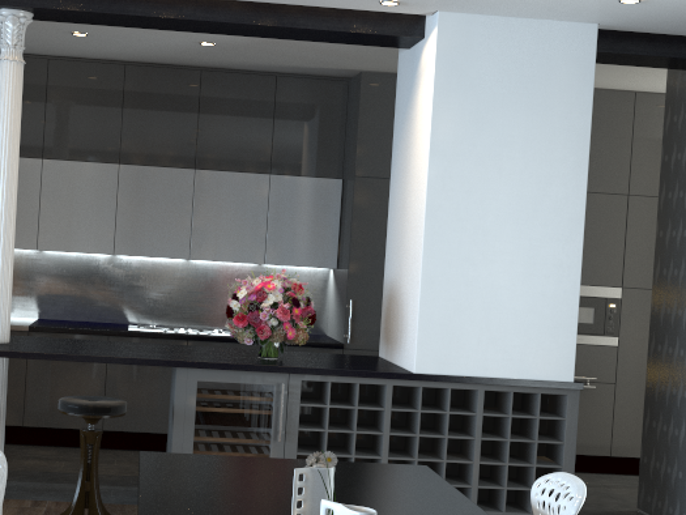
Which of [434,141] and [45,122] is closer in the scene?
[434,141]

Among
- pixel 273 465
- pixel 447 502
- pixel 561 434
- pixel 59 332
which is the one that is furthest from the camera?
pixel 59 332

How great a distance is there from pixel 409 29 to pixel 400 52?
65 centimetres

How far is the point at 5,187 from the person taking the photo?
6657 millimetres

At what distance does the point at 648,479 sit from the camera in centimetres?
784

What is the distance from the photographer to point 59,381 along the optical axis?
28.0 feet

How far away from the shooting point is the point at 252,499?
12.9 ft

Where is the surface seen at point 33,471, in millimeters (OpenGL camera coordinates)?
(-2076, -1437, -7615)

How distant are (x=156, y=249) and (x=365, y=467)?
185 inches

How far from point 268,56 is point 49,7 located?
224 centimetres

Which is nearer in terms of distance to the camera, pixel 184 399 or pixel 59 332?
pixel 184 399

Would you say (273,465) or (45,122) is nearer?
(273,465)

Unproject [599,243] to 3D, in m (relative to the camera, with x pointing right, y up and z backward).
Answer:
(1.97, 0.11, -9.23)

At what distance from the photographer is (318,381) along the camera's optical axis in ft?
21.7

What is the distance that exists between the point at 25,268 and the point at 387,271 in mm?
3320

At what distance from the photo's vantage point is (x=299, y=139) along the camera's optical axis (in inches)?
364

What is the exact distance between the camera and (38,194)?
8.89 meters

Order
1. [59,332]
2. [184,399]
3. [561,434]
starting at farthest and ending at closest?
[59,332] > [561,434] > [184,399]

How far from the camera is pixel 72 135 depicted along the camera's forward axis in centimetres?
892

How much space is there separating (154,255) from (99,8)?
2.82m

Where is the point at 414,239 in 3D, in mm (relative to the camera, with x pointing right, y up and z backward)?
(415, 103, -6862)

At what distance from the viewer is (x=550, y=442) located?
6.86 meters

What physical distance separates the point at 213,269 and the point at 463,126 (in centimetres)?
341
